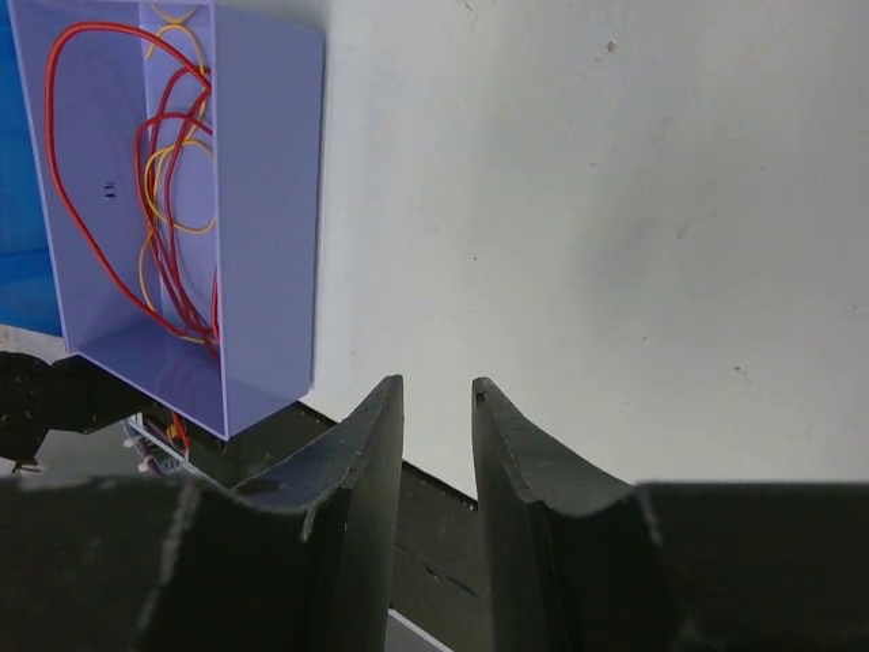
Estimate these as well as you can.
Relative to the purple bin at pixel (261, 182), tell me if the blue bin at pixel (29, 299) is right or left in the image.

left

Direction in the image for moving the blue bin at pixel (29, 299) to the purple bin at pixel (261, 182)? Answer up or down.

up

